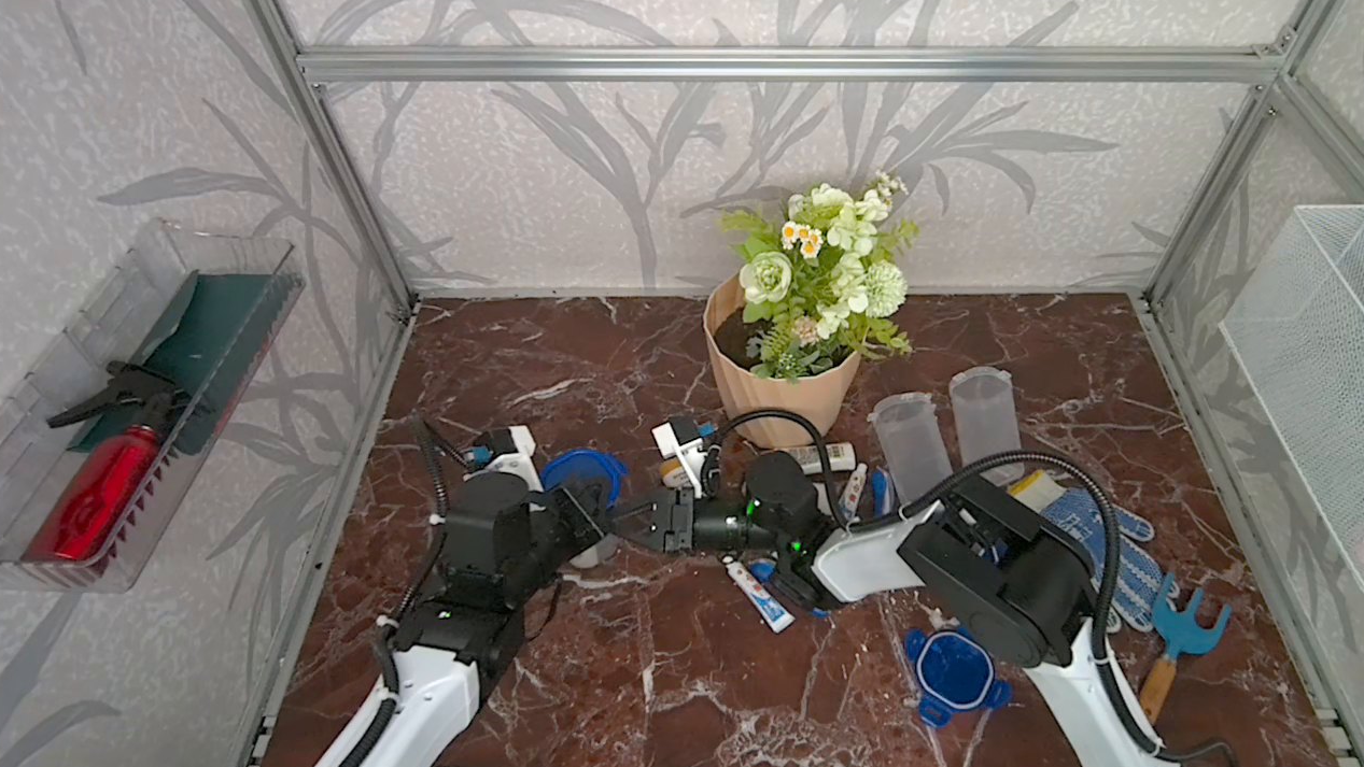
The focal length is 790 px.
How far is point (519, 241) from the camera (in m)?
1.20
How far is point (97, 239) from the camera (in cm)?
69.6
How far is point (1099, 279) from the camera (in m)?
1.26
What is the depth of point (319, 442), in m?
1.05
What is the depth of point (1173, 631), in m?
0.89
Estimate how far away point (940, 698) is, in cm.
84.2
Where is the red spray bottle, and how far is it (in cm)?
(93, 513), 59.0 cm
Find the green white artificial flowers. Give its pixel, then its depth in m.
(819, 287), 0.859 m
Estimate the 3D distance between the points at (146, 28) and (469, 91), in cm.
33.5
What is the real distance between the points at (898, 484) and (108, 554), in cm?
77.1
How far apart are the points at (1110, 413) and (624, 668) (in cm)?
72.5
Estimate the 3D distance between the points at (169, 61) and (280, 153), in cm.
18.5
